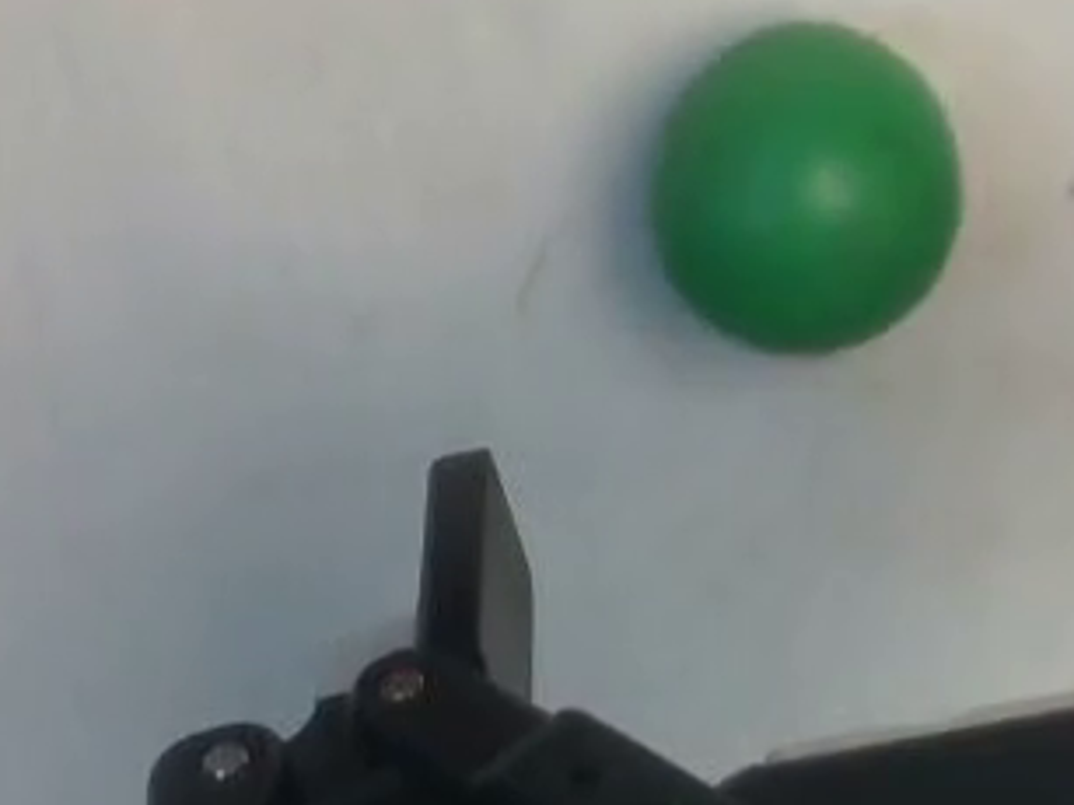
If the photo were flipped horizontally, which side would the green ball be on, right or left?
left
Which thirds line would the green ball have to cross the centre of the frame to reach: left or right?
left
